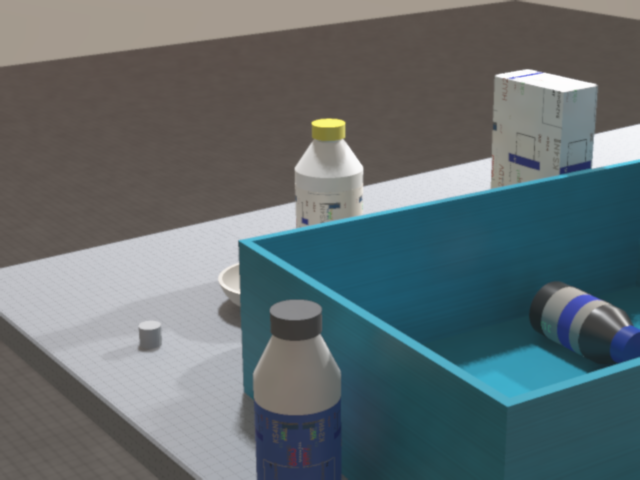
Operator: Seen from the camera, which is farther off, the spot at pixel (507,457) or the spot at pixel (437,273)? Answer in a sentence.
Robot: Ranking the spot at pixel (507,457) and the spot at pixel (437,273) by depth, the farther comes out as the spot at pixel (437,273).
Operator: Checking: how far is the bottle at pixel (584,324) from my camera right now? Answer in a sentence.
Robot: The bottle at pixel (584,324) lies at roughly 90.7 centimeters from the camera.
Operator: Distance of the spot at pixel (508,105) from the lens? Answer in a sentence.
Robot: From the lens, the spot at pixel (508,105) is about 104.1 centimeters away.
